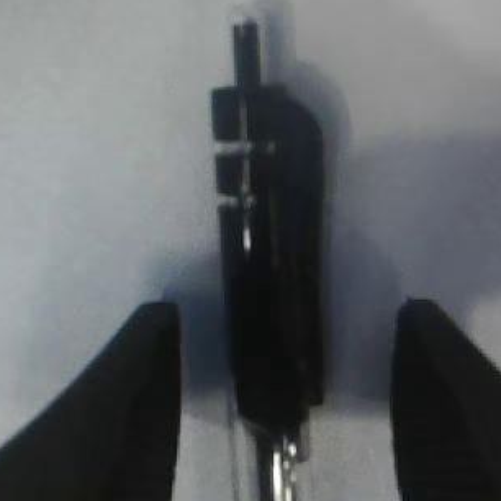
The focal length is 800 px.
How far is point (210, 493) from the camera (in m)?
0.128
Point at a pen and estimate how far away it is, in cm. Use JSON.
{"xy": [267, 136], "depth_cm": 11.4}
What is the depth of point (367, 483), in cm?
12.7
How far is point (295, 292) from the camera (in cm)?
11.7
